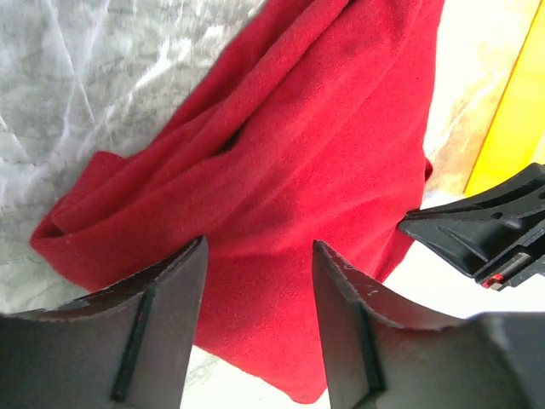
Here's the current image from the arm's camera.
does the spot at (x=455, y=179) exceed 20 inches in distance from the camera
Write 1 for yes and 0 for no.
0
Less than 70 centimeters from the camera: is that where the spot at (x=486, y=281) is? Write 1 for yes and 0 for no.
1
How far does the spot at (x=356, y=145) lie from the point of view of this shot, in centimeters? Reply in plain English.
In this image, the depth of the spot at (x=356, y=145) is roughly 19.1 centimeters.
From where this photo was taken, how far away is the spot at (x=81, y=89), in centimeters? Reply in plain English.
Relative to the camera, the spot at (x=81, y=89) sits at a depth of 10.6 centimeters.
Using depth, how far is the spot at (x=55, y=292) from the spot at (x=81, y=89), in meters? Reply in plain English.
A straight line from the spot at (x=55, y=292) to the spot at (x=81, y=89) would be 0.076 meters long.
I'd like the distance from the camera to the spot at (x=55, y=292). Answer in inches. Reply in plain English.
Relative to the camera, the spot at (x=55, y=292) sits at a depth of 5.0 inches.
